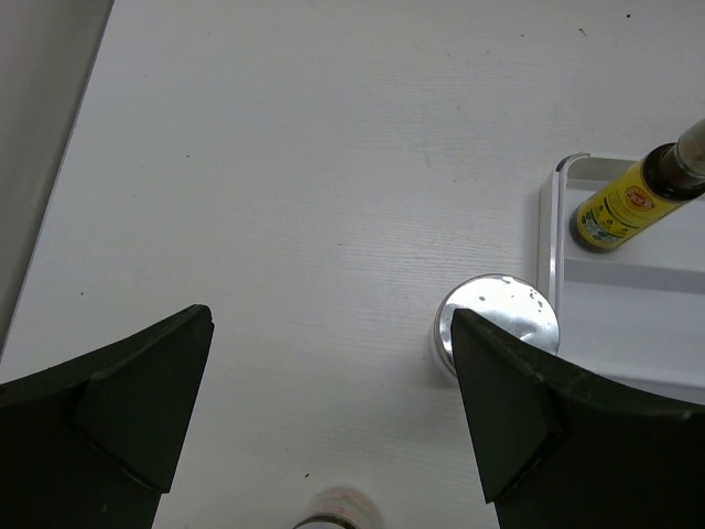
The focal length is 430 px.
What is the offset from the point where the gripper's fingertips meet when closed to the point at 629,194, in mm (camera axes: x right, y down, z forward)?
(184, -63, 119)

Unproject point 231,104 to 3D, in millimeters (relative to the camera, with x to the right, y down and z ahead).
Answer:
(-114, -167, 438)

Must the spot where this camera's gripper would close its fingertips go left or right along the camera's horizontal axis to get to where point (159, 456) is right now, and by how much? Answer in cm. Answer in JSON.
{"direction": "left", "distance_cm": 4.3}

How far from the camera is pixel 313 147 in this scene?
41.4 cm

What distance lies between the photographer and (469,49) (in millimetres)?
419

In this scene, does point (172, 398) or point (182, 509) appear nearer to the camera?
point (172, 398)

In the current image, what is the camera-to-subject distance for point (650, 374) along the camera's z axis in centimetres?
32.2

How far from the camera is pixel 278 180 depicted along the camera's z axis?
16.13 inches

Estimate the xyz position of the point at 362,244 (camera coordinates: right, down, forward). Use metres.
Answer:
(0.017, -0.022, 0.383)

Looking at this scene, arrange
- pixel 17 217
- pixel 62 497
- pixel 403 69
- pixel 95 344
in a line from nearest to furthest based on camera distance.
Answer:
pixel 62 497, pixel 95 344, pixel 403 69, pixel 17 217

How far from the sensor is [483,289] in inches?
8.36

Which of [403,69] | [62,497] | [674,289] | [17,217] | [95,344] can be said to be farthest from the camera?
[17,217]

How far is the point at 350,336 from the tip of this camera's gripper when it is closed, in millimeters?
219

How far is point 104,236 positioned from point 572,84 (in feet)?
1.534

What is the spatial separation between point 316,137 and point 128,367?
354 mm

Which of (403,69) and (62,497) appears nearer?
(62,497)

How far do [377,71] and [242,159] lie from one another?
159 mm

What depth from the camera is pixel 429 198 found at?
386mm

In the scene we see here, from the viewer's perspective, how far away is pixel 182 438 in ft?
0.416

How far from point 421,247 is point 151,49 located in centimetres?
37.0

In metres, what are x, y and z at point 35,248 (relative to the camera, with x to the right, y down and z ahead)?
(-0.309, -0.020, 0.428)

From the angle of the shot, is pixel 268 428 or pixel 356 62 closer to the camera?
pixel 268 428

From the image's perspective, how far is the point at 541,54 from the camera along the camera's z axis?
40.7 centimetres

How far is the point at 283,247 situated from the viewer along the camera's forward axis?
392 mm

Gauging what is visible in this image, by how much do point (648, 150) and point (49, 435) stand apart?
0.452 m

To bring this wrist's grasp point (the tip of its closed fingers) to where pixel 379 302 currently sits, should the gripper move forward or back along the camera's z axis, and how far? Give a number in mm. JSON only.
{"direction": "forward", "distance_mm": 219}

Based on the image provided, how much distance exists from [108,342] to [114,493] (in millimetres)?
344
